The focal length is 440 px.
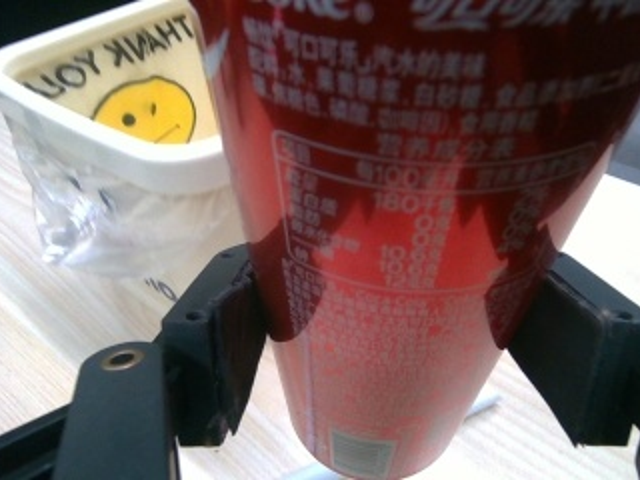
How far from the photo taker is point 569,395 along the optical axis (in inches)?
2.89

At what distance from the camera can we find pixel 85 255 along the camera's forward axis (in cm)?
21.0

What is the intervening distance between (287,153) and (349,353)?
36 millimetres

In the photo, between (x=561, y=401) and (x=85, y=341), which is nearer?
(x=561, y=401)

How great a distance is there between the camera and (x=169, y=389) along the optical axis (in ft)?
0.204

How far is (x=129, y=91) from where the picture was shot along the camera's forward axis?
0.285m

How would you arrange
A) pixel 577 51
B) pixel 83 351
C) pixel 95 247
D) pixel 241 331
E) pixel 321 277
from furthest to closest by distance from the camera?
1. pixel 83 351
2. pixel 95 247
3. pixel 241 331
4. pixel 321 277
5. pixel 577 51

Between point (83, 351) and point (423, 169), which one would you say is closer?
point (423, 169)

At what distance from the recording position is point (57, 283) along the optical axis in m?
0.310

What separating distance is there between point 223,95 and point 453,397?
0.215ft

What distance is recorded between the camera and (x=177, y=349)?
6.9 cm

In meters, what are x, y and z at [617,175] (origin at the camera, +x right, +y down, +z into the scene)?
(1.019, -0.223, 1.423)

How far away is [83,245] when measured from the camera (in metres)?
0.212

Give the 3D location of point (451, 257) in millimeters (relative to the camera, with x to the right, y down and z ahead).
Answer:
(16, 2, 53)

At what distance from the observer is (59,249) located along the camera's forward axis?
8.40 inches

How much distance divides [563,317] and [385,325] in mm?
35

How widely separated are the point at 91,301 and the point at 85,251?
4.04 inches

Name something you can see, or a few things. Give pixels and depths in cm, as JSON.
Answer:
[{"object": "bin", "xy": [103, 129], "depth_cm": 17.1}, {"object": "can", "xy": [403, 249], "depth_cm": 5.3}]
